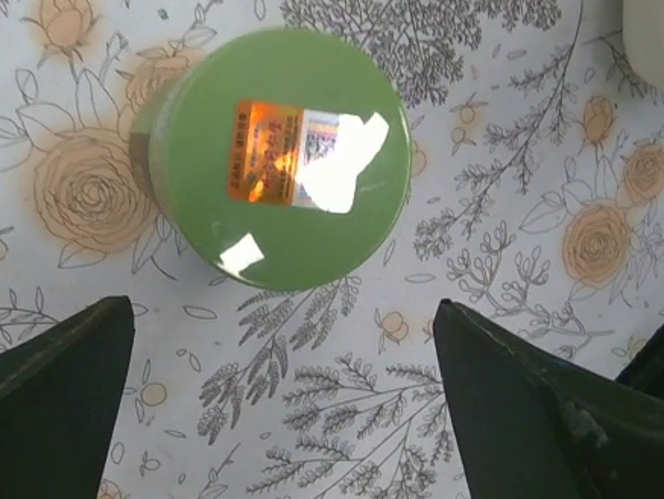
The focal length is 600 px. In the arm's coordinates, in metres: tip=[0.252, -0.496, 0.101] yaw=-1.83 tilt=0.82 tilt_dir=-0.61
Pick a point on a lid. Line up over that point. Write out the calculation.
Lid: pixel (286, 233)
Spot straight below the gripper: (217, 268)
Offset right in the image ≈ -0.011 m, after correcting for the viewing angle (in raw pixels, the point is right of the landing spot)
Offset up in the image ≈ 0.024 m
Image right, in the arm's axes = (cos(yaw), sin(yaw)) = (cos(-1.83), sin(-1.83)) = (-0.256, -0.967)
Image up, in the arm's axes = (-sin(yaw), cos(yaw)) = (0.967, -0.256)
Move = offset right × image right + offset up × image up = -0.011 × (-0.256, -0.967) + 0.024 × (0.967, -0.256) = (0.026, 0.004) m
Goal = tip + move = (0.252, -0.496) + (0.026, 0.004) = (0.278, -0.492) m
Distance to move = √(0.026² + 0.004²) = 0.026 m
Lined up already (within 0.02 m)? 0.026 ≥ 0.02, so no
